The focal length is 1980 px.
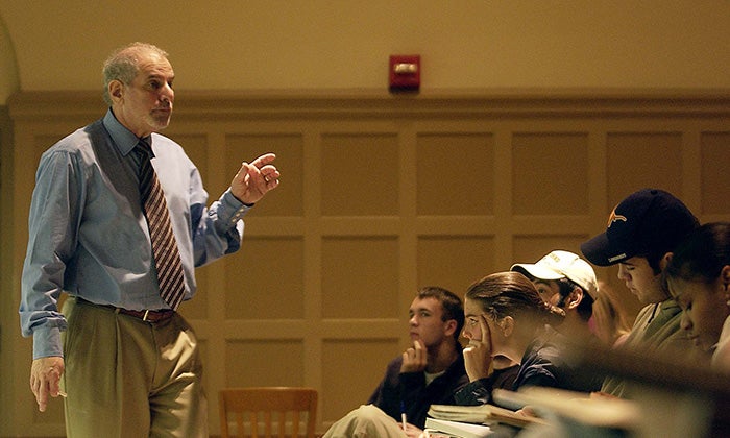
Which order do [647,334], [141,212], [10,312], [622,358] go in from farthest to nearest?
[10,312]
[141,212]
[647,334]
[622,358]

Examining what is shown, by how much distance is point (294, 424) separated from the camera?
6629 millimetres

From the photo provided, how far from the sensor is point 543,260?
6059 mm

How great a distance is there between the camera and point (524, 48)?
9945mm

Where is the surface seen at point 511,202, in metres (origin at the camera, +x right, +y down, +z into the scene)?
(0.74, -0.08, 10.01)

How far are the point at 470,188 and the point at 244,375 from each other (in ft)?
4.87

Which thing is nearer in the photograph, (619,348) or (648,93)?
(619,348)

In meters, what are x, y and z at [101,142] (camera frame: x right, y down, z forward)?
(-0.72, -0.21, 5.43)

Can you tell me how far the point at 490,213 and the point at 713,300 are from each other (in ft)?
21.5

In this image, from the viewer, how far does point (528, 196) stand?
32.9 feet

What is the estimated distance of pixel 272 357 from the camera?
9.92m

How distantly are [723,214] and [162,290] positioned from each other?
5.34m

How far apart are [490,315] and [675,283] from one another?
4.97 feet

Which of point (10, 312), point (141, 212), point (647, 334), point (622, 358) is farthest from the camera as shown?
point (10, 312)

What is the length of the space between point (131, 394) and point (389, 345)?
4.77 m

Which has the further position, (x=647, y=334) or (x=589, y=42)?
(x=589, y=42)

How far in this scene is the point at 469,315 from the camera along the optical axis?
16.8 feet

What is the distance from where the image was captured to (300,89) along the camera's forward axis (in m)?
9.95

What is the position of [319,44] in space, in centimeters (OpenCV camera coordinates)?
(-23, -88, 993)

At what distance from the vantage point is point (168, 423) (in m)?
5.33

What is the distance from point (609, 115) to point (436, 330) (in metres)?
3.06

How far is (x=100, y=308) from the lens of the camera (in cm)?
526
